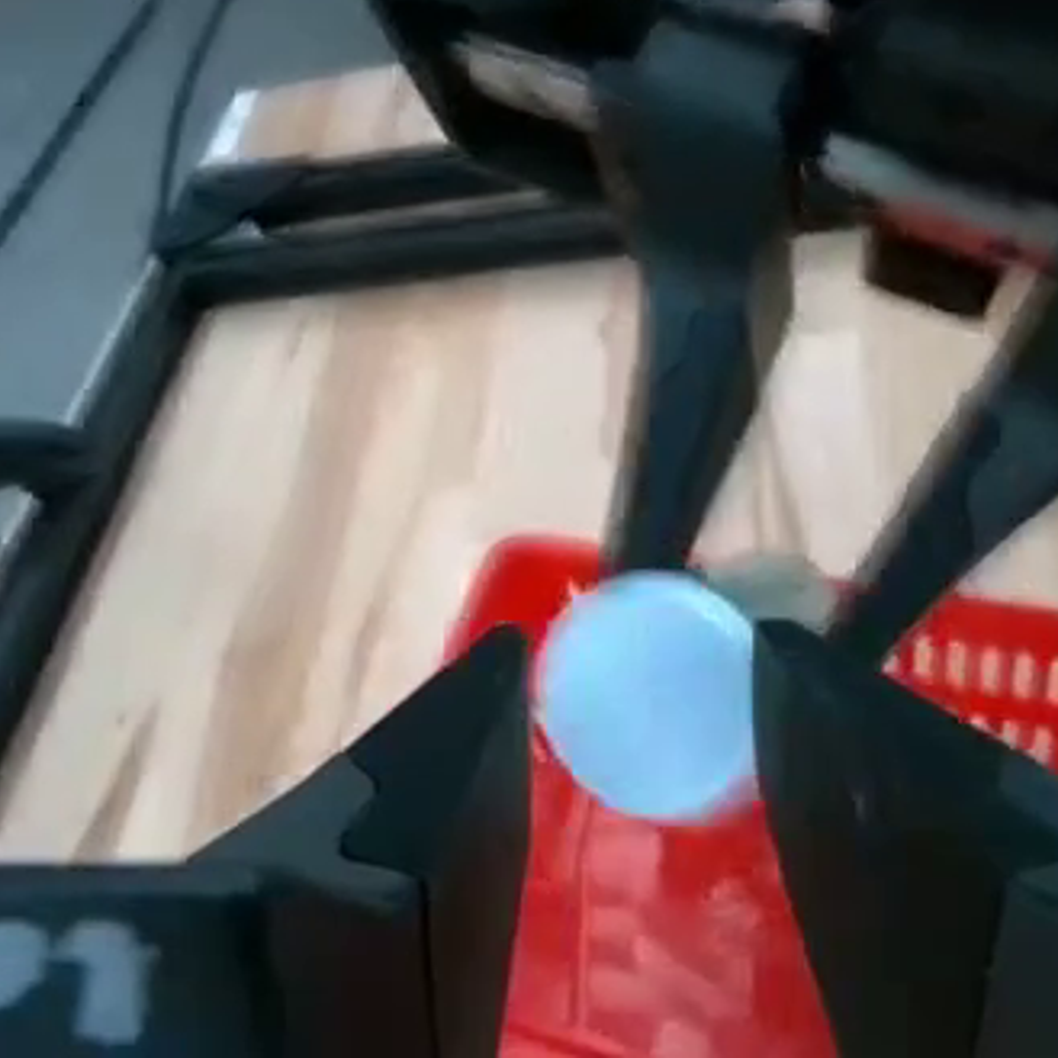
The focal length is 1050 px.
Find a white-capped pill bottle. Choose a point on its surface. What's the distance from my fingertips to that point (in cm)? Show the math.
Where the fingertips would meet: at (651, 673), depth ≈ 11.0 cm
White-capped pill bottle: at (647, 693), depth ≈ 10.0 cm
Forward = object depth - fingertip depth = 10.0 - 11.0 = -1.0 cm
Right of the fingertips ≈ -0.1 cm
Down from the fingertips ≈ 0.0 cm
Total distance = sqrt(forward^2 + right^2 + down^2) = sqrt((-1.0)^2 + (-0.1)^2 + 0.0^2) = 1.0 cm
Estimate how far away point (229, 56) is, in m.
2.498
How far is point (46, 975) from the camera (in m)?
0.035
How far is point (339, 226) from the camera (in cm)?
44.1
